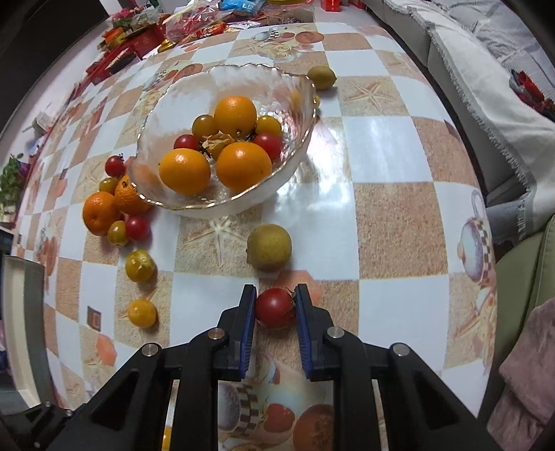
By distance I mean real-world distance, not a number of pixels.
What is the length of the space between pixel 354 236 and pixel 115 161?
219 millimetres

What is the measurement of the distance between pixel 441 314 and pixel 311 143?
15.3 centimetres

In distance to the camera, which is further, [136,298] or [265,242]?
[136,298]

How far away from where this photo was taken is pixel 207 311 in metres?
0.13

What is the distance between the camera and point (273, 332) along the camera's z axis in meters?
0.12

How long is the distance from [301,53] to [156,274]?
280 millimetres

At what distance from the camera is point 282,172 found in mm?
107

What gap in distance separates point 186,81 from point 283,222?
5.28 inches

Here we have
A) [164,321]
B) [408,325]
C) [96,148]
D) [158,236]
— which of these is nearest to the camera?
[408,325]

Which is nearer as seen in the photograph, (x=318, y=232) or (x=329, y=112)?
(x=318, y=232)

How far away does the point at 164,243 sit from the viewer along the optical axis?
14.8cm

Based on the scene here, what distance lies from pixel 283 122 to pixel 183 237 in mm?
114

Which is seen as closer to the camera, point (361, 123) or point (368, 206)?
point (368, 206)

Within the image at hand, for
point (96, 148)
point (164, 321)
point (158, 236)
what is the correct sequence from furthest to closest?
point (96, 148), point (158, 236), point (164, 321)

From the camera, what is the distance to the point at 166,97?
5.22 inches

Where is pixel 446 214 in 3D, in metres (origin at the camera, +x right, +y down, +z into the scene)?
(0.117, -0.009, 0.119)

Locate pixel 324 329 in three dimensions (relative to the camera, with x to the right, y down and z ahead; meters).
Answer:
(0.018, 0.039, 0.075)

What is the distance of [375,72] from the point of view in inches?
6.84

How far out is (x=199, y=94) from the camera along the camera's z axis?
146mm

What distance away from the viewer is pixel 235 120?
0.14m

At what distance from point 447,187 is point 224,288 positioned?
0.17 metres

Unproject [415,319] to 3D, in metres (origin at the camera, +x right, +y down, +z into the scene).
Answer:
(0.085, 0.056, 0.107)

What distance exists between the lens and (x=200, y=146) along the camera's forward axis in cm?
15.1
